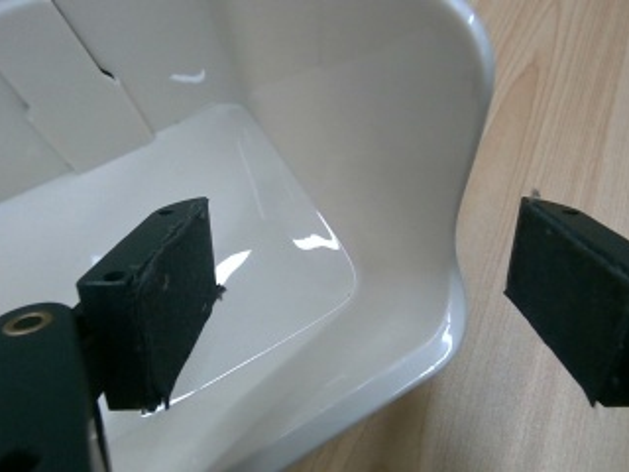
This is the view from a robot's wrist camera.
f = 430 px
[INFO] the white box @ (262, 244) depth value: 17.0 centimeters
[INFO] point (533, 413) z distance from camera: 13.4 centimeters
[INFO] point (262, 248) distance to camera: 16.9 centimeters
[INFO] Euclidean distance the white box @ (262, 244) to point (614, 126): 16.3 centimeters
[INFO] point (614, 126) depth value: 18.3 centimeters
[INFO] distance from camera to point (26, 197): 18.8 centimeters
[INFO] nearer the camera, point (187, 124) or point (439, 419): point (439, 419)
[INFO] distance camera to point (79, 144): 18.3 centimeters
